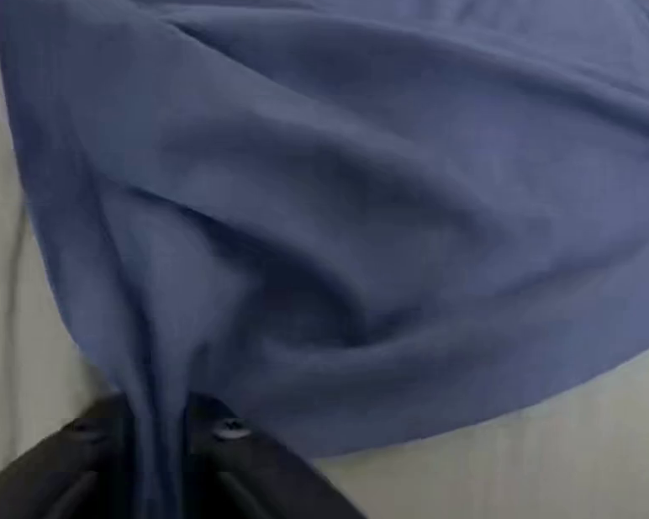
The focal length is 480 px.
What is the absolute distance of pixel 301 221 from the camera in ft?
0.49

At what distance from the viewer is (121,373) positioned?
0.11m

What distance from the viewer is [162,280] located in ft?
0.40

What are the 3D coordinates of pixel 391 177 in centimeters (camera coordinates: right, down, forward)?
(2.4, -2.7, 16.7)

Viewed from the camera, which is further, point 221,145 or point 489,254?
point 489,254

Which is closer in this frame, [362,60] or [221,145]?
[221,145]

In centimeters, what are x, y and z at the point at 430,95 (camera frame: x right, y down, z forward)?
(4.6, -6.5, 19.1)

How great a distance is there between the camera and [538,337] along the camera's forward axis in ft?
0.62

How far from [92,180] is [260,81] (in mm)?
65

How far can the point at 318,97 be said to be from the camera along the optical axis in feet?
0.54

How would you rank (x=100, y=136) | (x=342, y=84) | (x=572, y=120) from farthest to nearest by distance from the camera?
(x=572, y=120) → (x=342, y=84) → (x=100, y=136)

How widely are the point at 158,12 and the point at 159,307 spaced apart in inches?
3.98

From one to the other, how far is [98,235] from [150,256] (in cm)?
1.7

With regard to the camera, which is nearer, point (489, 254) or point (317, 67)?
point (317, 67)

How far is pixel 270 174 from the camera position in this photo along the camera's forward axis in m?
0.15

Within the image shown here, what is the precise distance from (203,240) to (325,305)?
0.140ft

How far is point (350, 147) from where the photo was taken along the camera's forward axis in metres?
0.16

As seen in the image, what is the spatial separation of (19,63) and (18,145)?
0.03 m

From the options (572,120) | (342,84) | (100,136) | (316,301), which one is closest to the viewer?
(100,136)

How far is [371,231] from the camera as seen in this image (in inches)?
6.43

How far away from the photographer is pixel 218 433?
91 millimetres

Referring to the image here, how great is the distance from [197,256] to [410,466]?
10.1cm

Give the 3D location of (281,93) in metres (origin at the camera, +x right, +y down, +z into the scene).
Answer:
(-0.013, -0.055, 0.154)
